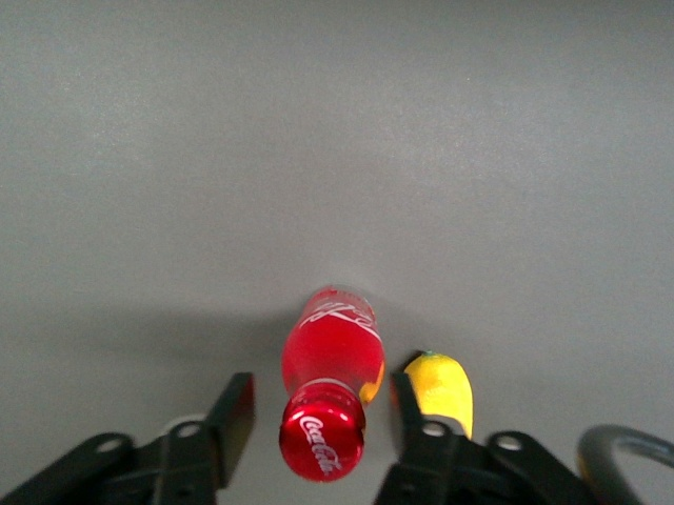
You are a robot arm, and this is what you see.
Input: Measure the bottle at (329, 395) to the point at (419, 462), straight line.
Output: ~41 millimeters.
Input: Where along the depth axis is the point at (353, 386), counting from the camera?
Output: ~148 millimeters.
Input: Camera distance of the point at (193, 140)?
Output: ~300 millimeters.
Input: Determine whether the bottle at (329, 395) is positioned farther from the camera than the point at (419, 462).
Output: Yes.
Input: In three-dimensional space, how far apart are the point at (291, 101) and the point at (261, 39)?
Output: ~50 millimeters.
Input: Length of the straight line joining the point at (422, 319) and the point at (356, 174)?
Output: ~120 millimeters.
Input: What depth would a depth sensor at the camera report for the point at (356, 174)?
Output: ~301 millimeters.
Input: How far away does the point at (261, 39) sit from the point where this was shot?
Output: ~296 millimeters.
